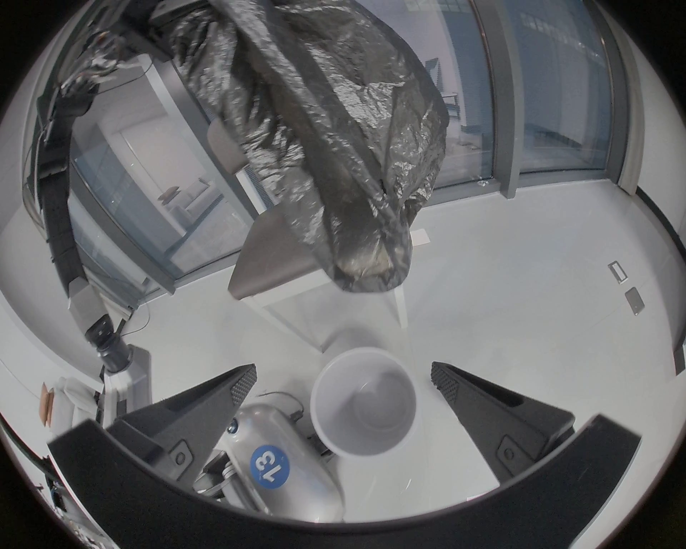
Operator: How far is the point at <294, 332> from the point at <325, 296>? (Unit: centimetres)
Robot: 32.5 cm
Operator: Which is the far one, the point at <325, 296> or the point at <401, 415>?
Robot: The point at <325, 296>
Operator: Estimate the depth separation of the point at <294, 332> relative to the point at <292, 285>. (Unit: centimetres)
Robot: 14.8 cm
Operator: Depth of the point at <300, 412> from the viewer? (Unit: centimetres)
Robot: 47.7 cm
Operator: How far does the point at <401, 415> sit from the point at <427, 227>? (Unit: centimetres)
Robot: 84.2 cm
